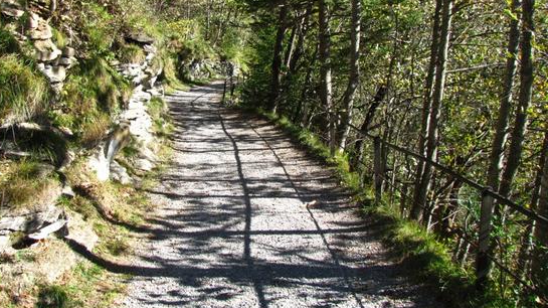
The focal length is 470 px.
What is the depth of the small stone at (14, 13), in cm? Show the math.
Opposite edges: (1, 11), (23, 15)
True size ≈ 31.3 cm
Size in the image = √((23 - 1)² + (15 - 11)²) = 22 px
Distance = focal length × true size / size in the image = 470 × 31.3 / 22 = 668.7 cm
